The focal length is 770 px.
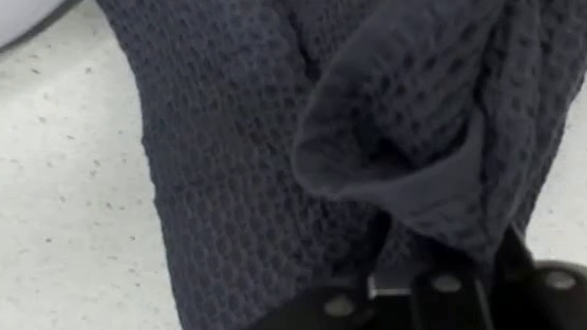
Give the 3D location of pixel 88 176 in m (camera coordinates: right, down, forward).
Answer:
(-0.088, 0.005, 0.334)

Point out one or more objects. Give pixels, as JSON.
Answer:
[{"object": "cloth", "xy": [270, 92]}]

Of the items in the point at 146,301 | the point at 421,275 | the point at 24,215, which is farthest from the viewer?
the point at 146,301

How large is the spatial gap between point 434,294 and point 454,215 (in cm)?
2.3

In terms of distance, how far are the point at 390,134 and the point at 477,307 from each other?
1.65 inches

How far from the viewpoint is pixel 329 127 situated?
0.147 m

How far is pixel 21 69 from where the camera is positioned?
305mm

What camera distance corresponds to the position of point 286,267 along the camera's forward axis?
16.0 centimetres

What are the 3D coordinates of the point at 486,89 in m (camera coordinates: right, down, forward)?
(0.034, -0.014, 0.136)

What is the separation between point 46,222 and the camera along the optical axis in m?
0.346

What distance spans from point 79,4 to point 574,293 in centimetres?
22.8

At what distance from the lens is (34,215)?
34.4 cm

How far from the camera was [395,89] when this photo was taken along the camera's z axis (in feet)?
0.451

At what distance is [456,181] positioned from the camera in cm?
13.4

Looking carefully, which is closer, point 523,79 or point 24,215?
point 523,79

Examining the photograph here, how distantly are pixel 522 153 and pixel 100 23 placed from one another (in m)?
0.205

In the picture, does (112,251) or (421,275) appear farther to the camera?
(112,251)

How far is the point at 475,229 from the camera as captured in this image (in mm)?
134
